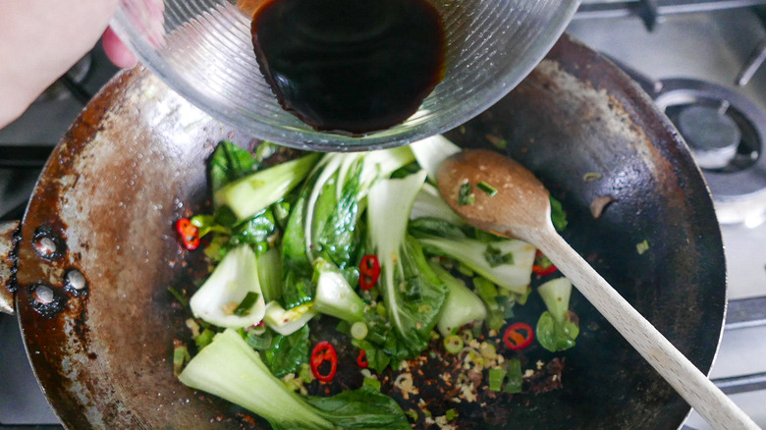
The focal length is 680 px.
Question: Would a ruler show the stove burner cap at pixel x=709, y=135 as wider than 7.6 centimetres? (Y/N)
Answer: N

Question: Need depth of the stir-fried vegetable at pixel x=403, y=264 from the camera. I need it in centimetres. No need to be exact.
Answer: Approximately 40 centimetres.

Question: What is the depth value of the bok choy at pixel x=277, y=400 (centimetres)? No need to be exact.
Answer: Close to 36 centimetres.

